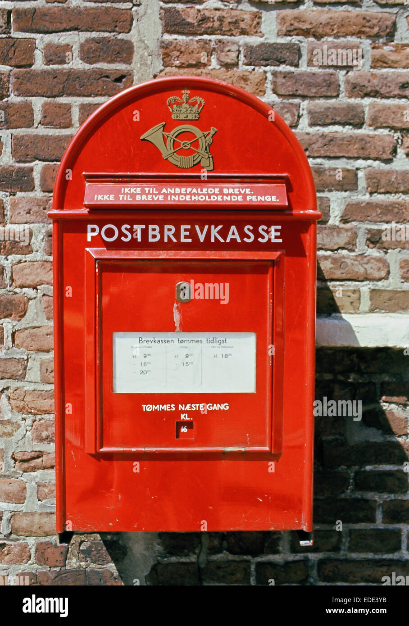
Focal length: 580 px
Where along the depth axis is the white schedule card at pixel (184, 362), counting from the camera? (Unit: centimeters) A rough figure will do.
97 centimeters.
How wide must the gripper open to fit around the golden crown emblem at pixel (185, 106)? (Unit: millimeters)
61 millimeters.
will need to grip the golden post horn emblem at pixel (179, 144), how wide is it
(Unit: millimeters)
123 millimeters.
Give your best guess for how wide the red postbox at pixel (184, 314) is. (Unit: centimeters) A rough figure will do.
42 centimeters.
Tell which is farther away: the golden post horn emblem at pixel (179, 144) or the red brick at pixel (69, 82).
The red brick.
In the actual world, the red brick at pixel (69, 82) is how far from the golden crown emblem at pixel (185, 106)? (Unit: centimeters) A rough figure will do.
37 centimeters.
